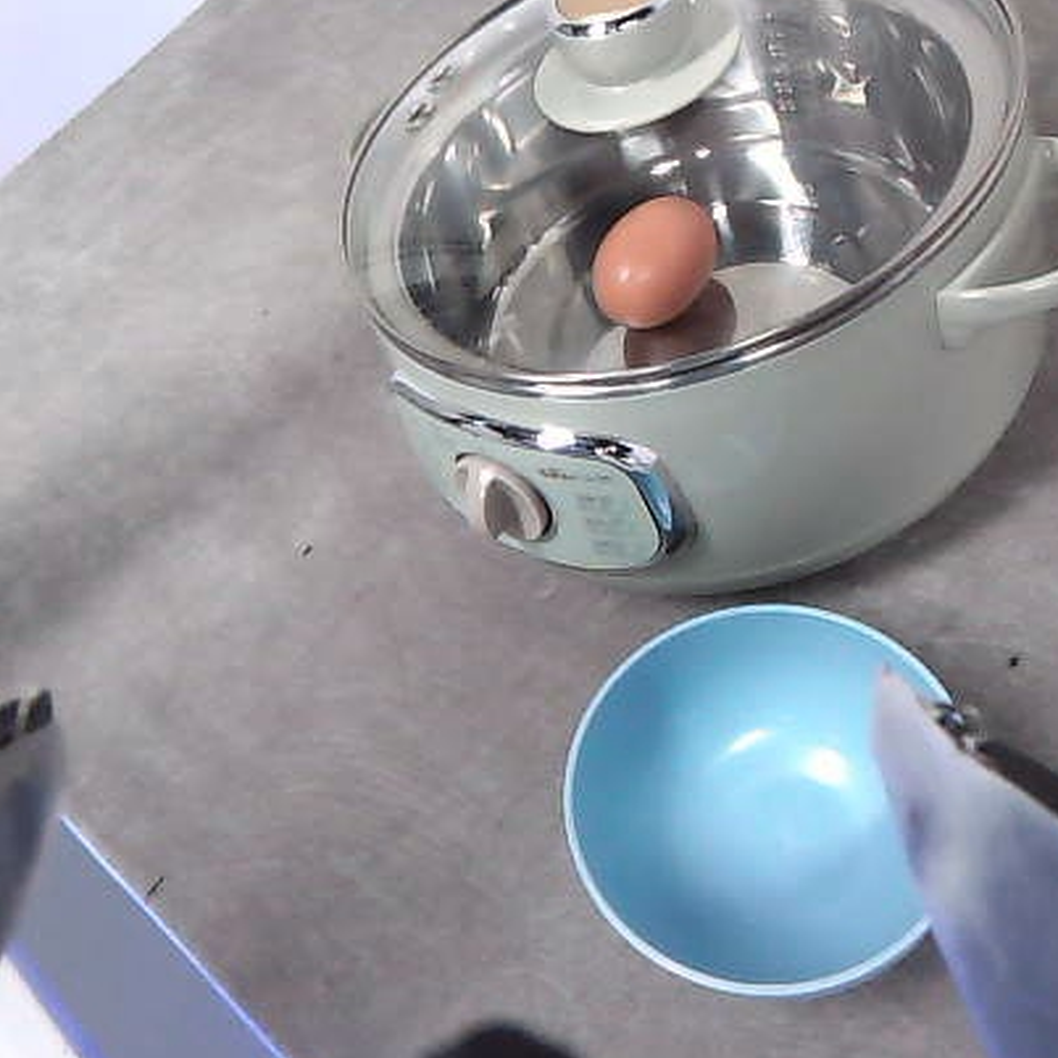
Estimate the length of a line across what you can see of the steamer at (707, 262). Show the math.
Physical size ≈ 23.9 cm
Edges: (422, 462), (1024, 42)
Apparent size = sqrt((1024 - 422)^2 + (462 - 42)^2) = 734 px
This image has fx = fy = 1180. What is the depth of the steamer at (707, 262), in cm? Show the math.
Distance = focal length * physical size / apparent size = 1180 * 23.9 / 734 = 38.4 cm
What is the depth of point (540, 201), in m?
0.492
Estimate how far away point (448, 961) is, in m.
0.408
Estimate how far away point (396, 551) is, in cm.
52.8
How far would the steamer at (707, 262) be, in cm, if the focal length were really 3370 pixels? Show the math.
Distance = focal length * physical size / apparent size = 3370 * 23.9 / 734 = 109.7 cm
